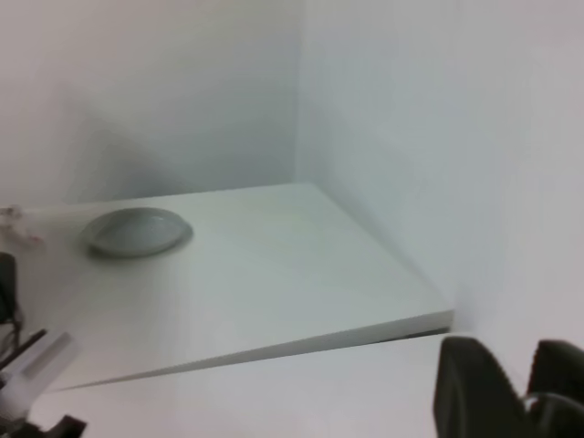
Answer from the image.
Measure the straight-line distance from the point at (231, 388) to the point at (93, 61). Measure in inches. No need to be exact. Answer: Roughly 36 in.
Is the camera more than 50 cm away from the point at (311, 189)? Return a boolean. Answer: True
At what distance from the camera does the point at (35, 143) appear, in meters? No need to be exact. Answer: Its depth is about 1.33 m.
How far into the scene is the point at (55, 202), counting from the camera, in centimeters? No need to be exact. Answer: That's 141 cm.
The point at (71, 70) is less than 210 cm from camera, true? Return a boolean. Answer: True
